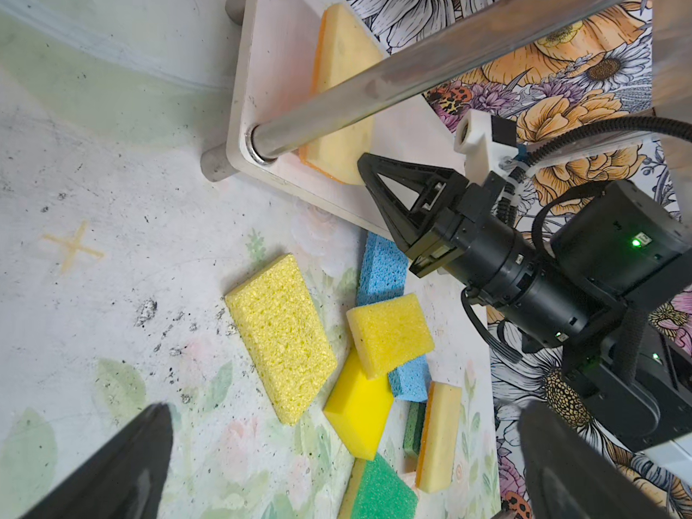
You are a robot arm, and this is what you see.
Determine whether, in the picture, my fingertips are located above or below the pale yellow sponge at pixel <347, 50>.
Below.
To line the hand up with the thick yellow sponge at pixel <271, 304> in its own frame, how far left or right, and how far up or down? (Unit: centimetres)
Left: 7 cm, then down: 12 cm.
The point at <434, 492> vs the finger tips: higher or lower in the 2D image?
Lower.
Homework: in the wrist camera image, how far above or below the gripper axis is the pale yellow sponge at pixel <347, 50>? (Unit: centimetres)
Up: 7 cm.
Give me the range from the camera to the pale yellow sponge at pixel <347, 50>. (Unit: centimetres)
Roughly 29 cm.
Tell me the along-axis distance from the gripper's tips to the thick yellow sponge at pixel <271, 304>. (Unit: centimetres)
Roughly 19 cm.
